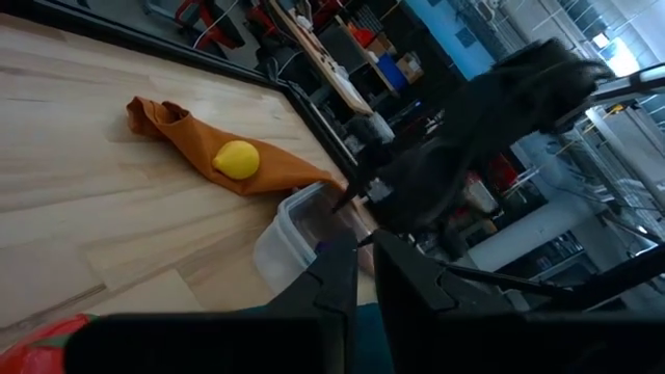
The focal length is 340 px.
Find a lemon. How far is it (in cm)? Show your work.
Pixel: (236, 159)
Edges: (221, 148), (256, 171)
Apparent size = √((256 - 221)² + (171 - 148)²) = 42 px
Real size ≈ 4.6 cm
Distance from the camera = focal length × real size / apparent size = 340 × 4.6 / 42 = 37.2 cm
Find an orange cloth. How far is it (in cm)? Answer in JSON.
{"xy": [160, 121], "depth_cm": 30.2}
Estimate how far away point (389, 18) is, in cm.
457.6
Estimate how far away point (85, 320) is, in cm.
15.2
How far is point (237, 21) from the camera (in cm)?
346.4
